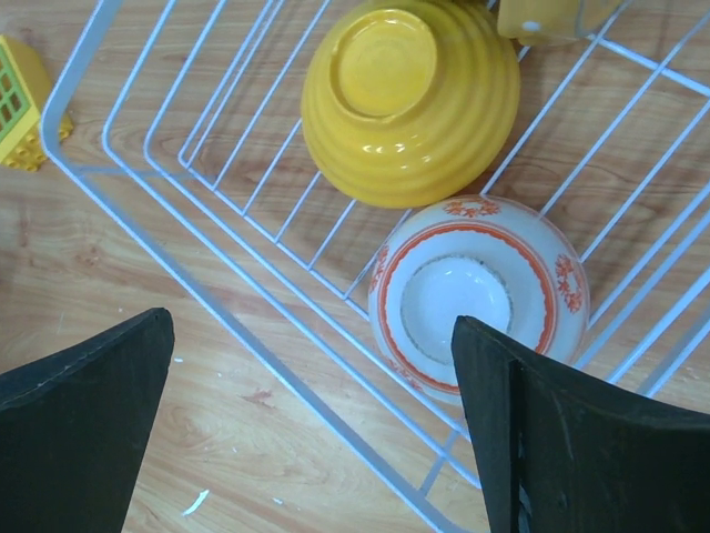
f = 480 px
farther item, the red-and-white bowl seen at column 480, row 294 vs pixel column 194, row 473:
Pixel column 194, row 473
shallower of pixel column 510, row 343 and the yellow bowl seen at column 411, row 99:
Pixel column 510, row 343
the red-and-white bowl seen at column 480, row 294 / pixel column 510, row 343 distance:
88 mm
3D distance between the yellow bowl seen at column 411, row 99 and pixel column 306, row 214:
123 mm
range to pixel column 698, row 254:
250 mm
